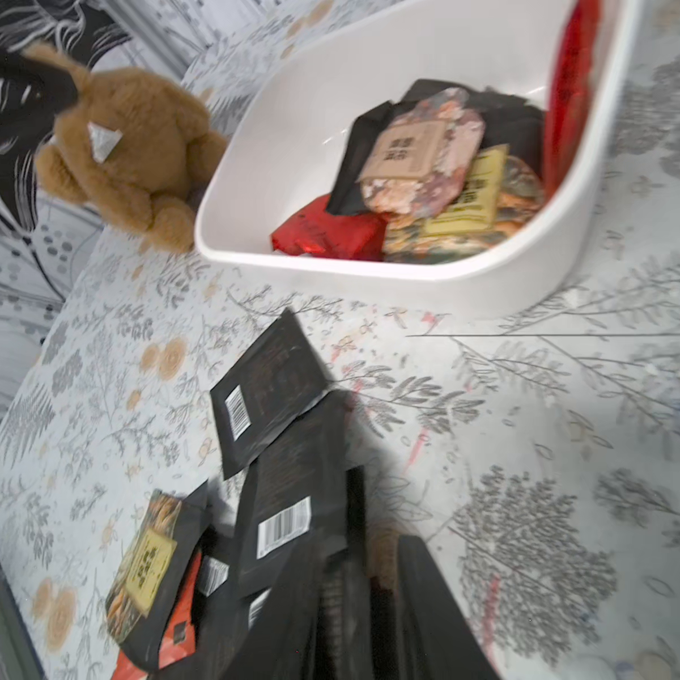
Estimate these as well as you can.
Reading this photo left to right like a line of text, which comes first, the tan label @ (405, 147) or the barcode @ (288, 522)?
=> the barcode
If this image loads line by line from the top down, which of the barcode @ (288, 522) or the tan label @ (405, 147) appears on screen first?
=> the tan label
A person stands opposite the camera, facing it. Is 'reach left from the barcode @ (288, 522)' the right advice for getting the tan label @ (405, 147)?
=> yes
